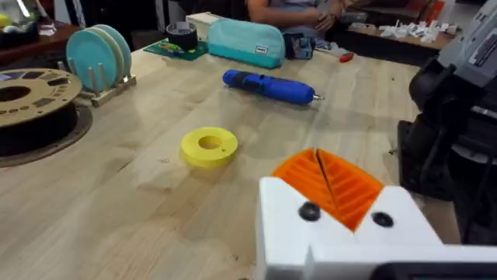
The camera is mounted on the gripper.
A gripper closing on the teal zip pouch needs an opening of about 11 centimeters.
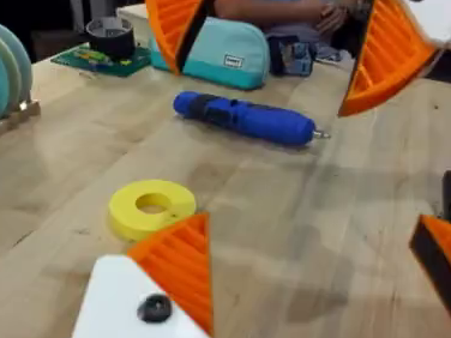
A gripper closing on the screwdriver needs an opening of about 5 centimeters.
